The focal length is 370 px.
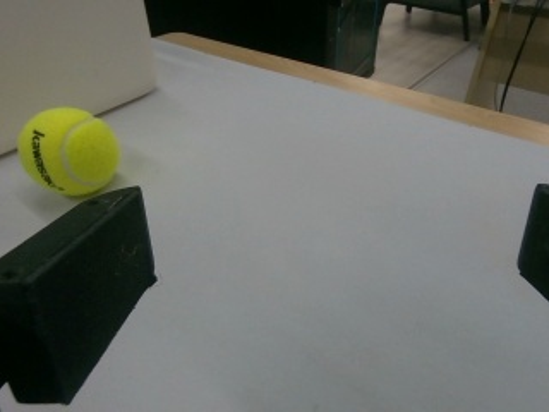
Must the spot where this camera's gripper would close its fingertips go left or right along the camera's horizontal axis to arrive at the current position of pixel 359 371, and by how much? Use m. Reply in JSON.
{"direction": "right", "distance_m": 0.025}

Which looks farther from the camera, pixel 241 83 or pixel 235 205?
pixel 241 83

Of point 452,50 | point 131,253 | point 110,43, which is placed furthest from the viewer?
point 452,50

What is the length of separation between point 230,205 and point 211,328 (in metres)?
0.110

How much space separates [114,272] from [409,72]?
8.123ft

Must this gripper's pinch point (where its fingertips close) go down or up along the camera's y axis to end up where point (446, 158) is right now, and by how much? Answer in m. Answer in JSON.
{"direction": "up", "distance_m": 0.050}

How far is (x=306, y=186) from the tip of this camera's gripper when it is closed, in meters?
0.202

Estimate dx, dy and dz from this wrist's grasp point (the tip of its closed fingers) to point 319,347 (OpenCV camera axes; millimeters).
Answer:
(6, 70, 89)

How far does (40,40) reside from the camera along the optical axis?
0.348 m

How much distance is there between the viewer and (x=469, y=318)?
205 mm

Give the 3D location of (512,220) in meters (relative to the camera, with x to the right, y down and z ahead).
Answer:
(0.180, 0.011, 0.266)

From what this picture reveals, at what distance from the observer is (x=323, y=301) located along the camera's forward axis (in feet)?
0.729

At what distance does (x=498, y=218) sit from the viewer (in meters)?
0.268

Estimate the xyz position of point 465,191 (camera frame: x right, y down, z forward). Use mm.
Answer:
(158, -12, 295)

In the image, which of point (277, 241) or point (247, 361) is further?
point (277, 241)

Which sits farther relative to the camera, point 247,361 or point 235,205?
point 235,205

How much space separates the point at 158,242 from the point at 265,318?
10.0 centimetres

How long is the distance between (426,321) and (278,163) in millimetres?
189

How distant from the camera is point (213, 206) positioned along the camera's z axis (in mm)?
298

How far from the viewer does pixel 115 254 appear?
79 mm

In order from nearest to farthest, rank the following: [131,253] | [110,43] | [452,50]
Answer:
[131,253] → [110,43] → [452,50]

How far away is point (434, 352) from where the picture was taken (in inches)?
7.53

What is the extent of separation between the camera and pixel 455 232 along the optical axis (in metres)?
0.260

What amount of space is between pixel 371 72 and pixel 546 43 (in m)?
1.090

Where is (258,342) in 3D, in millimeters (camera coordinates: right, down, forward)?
(-8, 74, 205)

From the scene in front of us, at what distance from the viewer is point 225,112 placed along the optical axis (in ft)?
1.395

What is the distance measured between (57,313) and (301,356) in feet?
0.510
